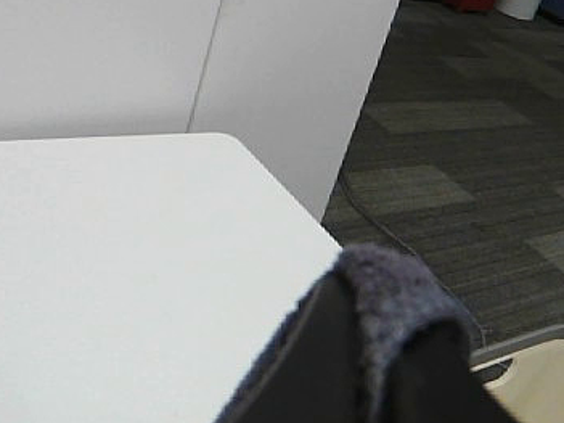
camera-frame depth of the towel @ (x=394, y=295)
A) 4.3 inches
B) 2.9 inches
A)
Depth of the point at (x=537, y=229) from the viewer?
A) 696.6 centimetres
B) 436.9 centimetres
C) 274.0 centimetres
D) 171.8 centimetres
C)
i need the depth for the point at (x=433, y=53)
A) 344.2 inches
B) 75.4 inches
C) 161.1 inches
C)
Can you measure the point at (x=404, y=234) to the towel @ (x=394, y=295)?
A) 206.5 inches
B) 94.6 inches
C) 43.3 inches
B)
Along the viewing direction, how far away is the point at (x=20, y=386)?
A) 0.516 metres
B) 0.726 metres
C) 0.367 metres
B)
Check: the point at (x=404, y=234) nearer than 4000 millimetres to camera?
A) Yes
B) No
A)
